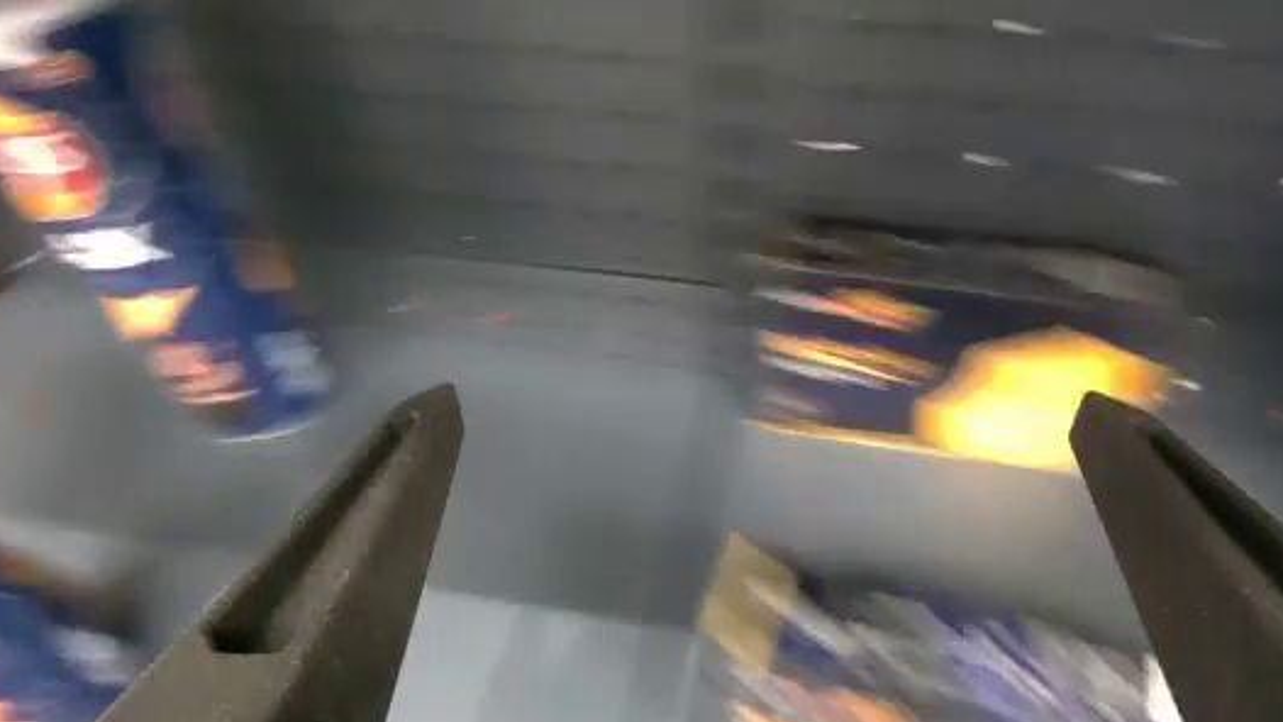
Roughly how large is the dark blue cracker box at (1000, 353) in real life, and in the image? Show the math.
Physical span ≈ 22.2 cm
Edges: (757, 329), (1177, 371)
Span in the image = sqrt((1177 - 757)^2 + (371 - 329)^2) = 422 px
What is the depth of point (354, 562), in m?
0.088
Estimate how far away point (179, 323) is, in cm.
37.1
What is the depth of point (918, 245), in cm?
38.2
